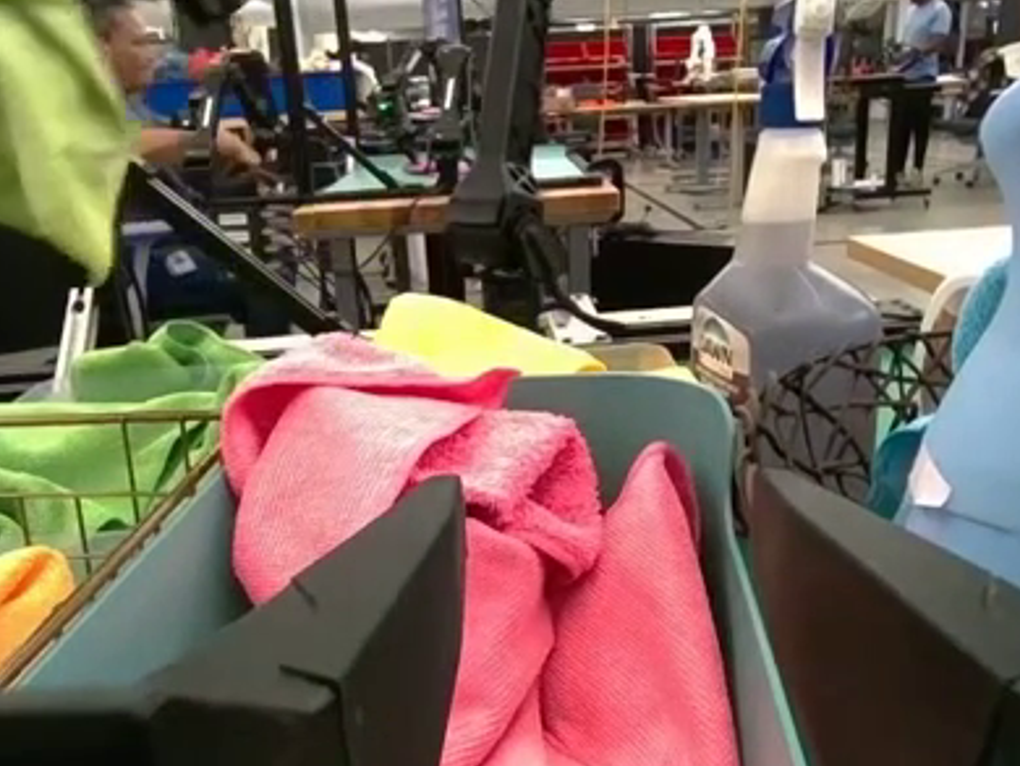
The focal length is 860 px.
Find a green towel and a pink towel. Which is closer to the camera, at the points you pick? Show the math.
Green towel: pixel (9, 471), depth ≈ 37.1 cm
Pink towel: pixel (589, 751), depth ≈ 28.1 cm
Depths: 28.1 < 37.1
Answer: pink towel
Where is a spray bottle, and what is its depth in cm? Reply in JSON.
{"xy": [780, 315], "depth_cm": 43.7}
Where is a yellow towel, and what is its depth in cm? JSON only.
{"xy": [432, 328], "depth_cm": 52.7}
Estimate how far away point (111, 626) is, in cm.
22.4
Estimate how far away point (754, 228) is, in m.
0.463
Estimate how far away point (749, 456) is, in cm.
35.9
